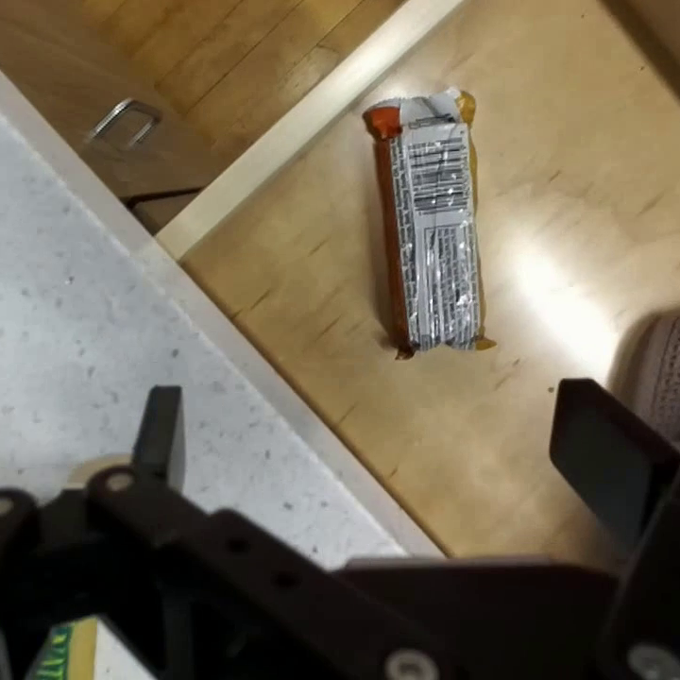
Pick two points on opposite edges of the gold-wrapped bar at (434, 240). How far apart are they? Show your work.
Real size ≈ 11.7 cm
Endpoints: (415, 96), (449, 347)
Apparent size = √((449 − 415)² + (347 − 96)²) = 253 px
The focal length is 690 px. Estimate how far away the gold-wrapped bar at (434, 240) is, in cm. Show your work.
Distance from the camera = focal length × real size / apparent size = 690 × 11.7 / 253 = 31.9 cm
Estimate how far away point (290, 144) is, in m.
0.249
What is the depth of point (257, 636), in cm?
8.0
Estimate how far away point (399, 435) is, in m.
0.361
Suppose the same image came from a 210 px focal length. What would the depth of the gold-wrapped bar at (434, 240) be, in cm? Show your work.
Distance from the camera = focal length × real size / apparent size = 210 × 11.7 / 253 = 9.7 cm
